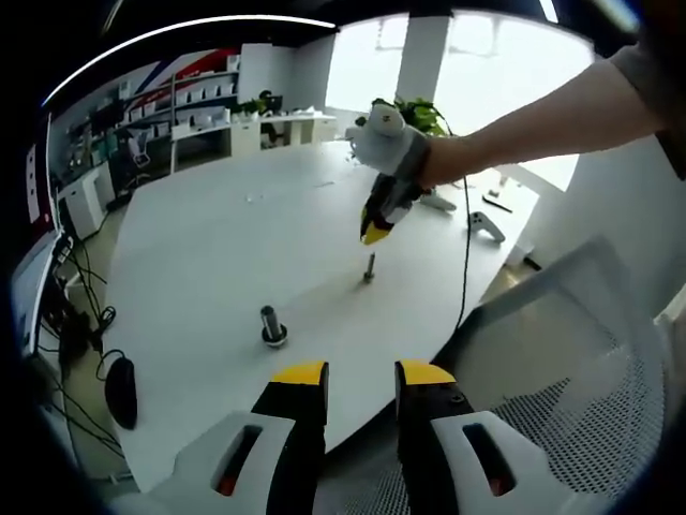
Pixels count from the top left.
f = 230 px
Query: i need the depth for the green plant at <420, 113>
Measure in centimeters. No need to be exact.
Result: 85
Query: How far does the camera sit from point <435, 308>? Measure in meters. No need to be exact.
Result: 0.37
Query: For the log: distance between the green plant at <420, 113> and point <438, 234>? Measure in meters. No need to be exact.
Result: 0.68
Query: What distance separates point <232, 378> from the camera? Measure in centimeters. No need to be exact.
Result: 23
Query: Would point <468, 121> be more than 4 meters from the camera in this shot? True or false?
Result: false
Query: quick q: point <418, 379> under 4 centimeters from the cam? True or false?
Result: false
